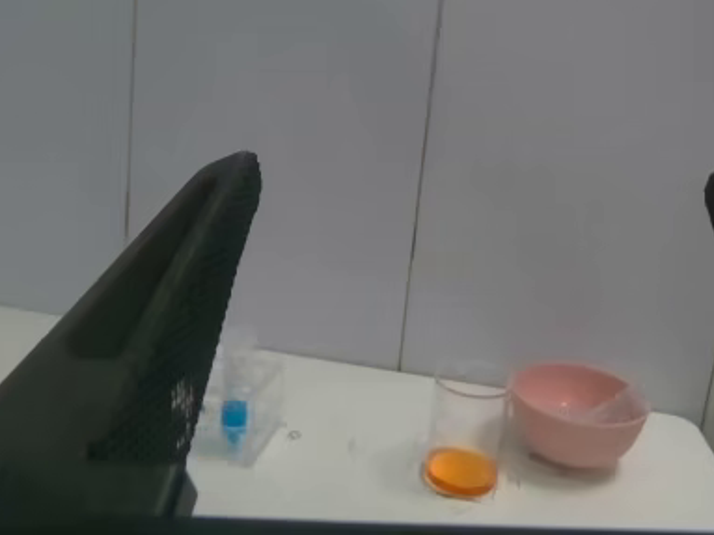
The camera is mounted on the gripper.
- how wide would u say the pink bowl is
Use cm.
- About 14.1 cm.
